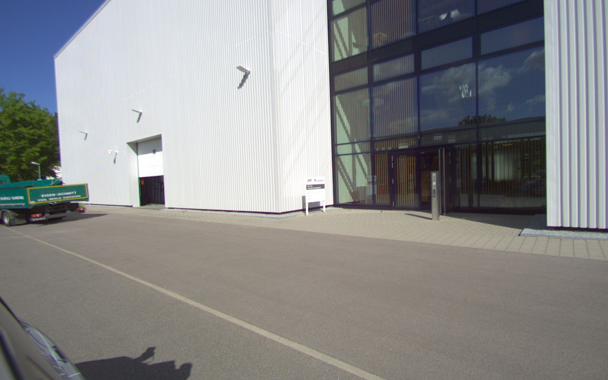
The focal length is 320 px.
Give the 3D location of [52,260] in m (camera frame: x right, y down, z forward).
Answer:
(-5.59, 1.53, 6.98)

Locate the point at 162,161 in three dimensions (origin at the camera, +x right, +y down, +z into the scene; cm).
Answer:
(-890, -178, 1987)

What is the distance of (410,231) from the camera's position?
8313 millimetres

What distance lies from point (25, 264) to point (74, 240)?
340cm

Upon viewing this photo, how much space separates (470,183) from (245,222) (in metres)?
8.36

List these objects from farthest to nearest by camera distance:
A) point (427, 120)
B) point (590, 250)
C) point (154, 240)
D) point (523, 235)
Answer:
point (427, 120) > point (154, 240) > point (523, 235) > point (590, 250)

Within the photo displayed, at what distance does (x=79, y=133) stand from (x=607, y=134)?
111 ft

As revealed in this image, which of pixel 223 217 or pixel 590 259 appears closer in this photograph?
pixel 590 259

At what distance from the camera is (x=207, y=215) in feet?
48.7

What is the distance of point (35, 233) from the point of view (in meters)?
12.2

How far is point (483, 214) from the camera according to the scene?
449 inches

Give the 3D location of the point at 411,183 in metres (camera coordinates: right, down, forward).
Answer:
(4.37, -0.28, 12.99)

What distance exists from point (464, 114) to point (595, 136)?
514 cm

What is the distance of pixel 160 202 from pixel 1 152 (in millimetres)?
31257

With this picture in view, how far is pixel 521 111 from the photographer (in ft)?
34.9

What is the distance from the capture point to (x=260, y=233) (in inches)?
362

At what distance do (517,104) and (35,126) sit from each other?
2165 inches

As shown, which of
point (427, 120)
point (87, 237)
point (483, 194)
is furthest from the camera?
point (427, 120)

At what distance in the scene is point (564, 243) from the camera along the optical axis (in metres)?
6.31

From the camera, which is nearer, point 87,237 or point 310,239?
point 310,239

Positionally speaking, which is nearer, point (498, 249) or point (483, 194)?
point (498, 249)

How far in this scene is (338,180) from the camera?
1592 cm

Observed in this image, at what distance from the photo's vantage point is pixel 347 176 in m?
16.6
